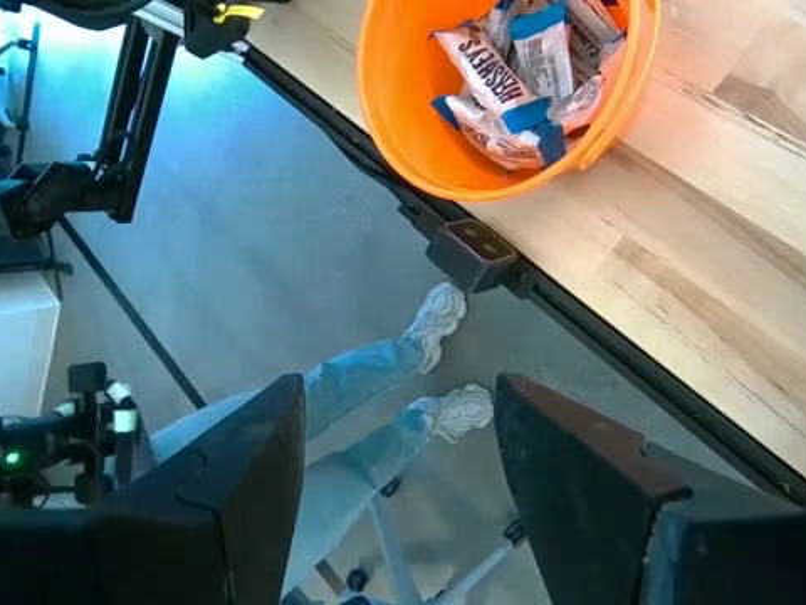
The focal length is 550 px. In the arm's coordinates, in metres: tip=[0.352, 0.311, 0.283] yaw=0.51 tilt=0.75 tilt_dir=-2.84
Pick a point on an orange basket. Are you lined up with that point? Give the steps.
Orange basket: pixel (407, 74)
Spot straight below the gripper: (706, 255)
Error right in the picture: about -0.153 m
Error up in the picture: about 0.105 m
Picture right, in the arm's axes = (cos(yaw), sin(yaw)) = (cos(0.51), sin(0.51)) = (0.873, 0.488)
Picture up, in the arm's axes = (-sin(yaw), cos(yaw)) = (-0.488, 0.873)
Move = error right * picture right + error up * picture up = -0.153 * (0.873, 0.488) + 0.105 * (-0.488, 0.873) = (-0.185, 0.017) m
New position = tip + move = (0.352, 0.311) + (-0.185, 0.017) = (0.167, 0.328) m
Length of the move = sqrt((-0.185)^2 + 0.017^2) = 0.186 m
Lined up (within 0.02 m)? 0.186 >= 0.02, so no
